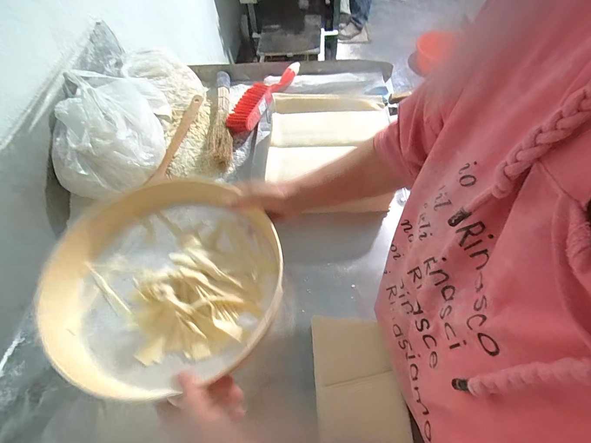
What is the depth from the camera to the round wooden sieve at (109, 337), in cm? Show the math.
Opposite edges: (36, 290), (283, 290)
Real span across the view ≈ 35.2 cm
Apparent span = 283 - 36 = 247 px
Focal length ≈ 290 px
Distance from the camera = focal length · real span / apparent span = 290 · 35.2 / 247 = 41.3 cm
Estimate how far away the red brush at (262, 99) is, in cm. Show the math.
Opposite edges: (295, 62), (234, 136)
Real span across the view ≈ 27.0 cm
Apparent span = √((295 - 234)² + (136 - 62)²) = 96 px
Distance from the camera = focal length · real span / apparent span = 290 · 27.0 / 96 = 81.6 cm
